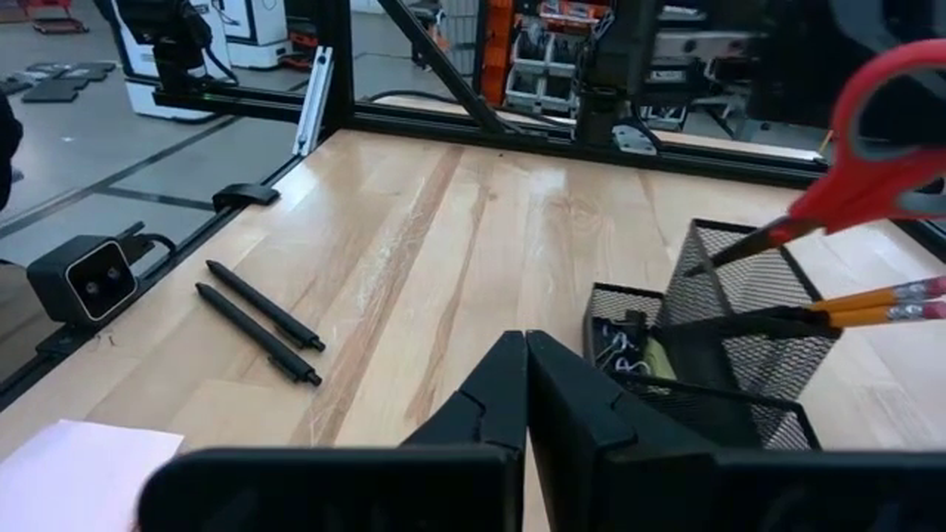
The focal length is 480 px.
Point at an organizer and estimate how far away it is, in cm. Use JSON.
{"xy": [744, 356], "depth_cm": 25.3}
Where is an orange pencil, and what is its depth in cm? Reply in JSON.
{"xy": [918, 290], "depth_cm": 18.4}
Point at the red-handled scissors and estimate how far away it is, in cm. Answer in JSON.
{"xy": [862, 194], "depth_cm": 18.7}
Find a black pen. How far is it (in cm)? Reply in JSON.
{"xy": [287, 361], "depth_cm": 30.4}
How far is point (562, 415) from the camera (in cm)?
7.1
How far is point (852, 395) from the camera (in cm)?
33.2
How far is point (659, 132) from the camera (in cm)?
76.9
